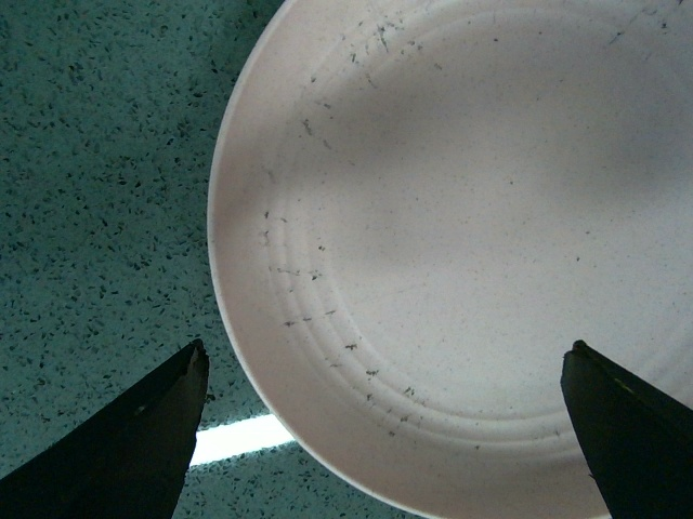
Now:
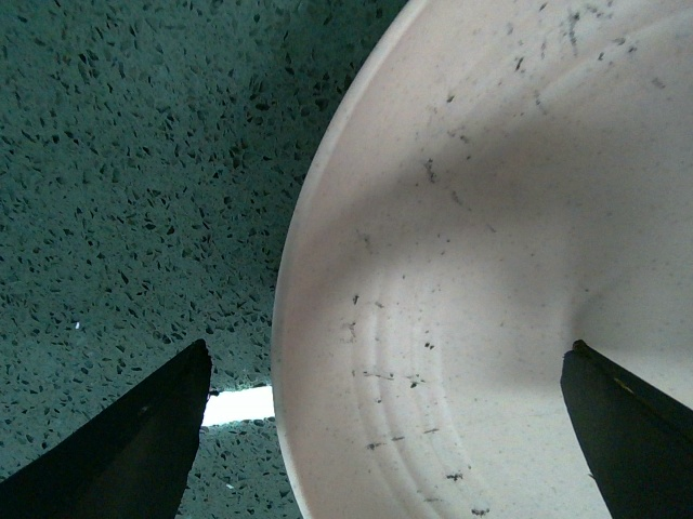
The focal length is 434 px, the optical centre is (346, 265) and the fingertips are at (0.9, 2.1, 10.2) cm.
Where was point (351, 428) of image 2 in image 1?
[271, 309]
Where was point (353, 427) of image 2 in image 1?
[273, 308]
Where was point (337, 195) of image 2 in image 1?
[243, 138]
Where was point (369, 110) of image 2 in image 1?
[258, 84]
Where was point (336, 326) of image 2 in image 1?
[254, 233]
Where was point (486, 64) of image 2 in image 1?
[333, 58]
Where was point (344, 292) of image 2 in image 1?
[258, 209]
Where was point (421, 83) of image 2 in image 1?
[291, 70]
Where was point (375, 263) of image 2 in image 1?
[277, 190]
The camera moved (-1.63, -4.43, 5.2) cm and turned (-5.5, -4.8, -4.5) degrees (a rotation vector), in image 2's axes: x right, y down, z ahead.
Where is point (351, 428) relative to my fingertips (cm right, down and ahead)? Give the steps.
Match in image 1: (271, 309)
Lens distortion: small
Without the rotation = (271, 309) rotated by (5.5, 4.8, 4.5) degrees = (307, 262)
Disparity in y = 262 - 428 = -166 px
Pixels from centre = 262 - 265 = -3 px
Depth = (focal length × move down - pixels from centre × move ahead) / disparity = (434 × (-4.43) - (-3) × 5.2) / (-166) = (-1922.62 - (-15.6)) / (-166) = -1907.02 / (-166) = 11.5 cm
Right of the camera = (x - centre x) × depth / focal length = (351 - 346) × 11.5 / 434 = 0.1 cm
Down from the camera = (y - centre y) × depth / focal length = (428 - 265) × 11.5 / 434 = 4.3 cm
Offset = (right, down, depth) - fingertips = (0.1, 4.3, 11.5) - (0.9, 2.1, 10.2) = (-0.8, 2.2, 1.3) cm
Is that point where the fingertips would close? no
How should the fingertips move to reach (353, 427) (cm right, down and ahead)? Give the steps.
Match in image 1: (273, 308)
Lens distortion: small
Without the rotation = (273, 308) rotated by (5.5, 4.8, 4.5) degrees = (309, 262)
Disparity in y = 262 - 427 = -165 px
Pixels from centre = 262 - 265 = -3 px
Depth = (focal length × move down - pixels from centre × move ahead) / disparity = (434 × (-4.43) - (-3) × 5.2) / (-165) = (-1922.62 - (-15.6)) / (-165) = -1907.02 / (-165) = 11.6 cm
Right of the camera = (x - centre x) × depth / focal length = (353 - 346) × 11.6 / 434 = 0.2 cm
Down from the camera = (y - centre y) × depth / focal length = (427 - 265) × 11.6 / 434 = 4.3 cm
Offset = (right, down, depth) - fingertips = (0.2, 4.3, 11.6) - (0.9, 2.1, 10.2) = (-0.7, 2.2, 1.4) cm
Is that point where the fingertips would close? no
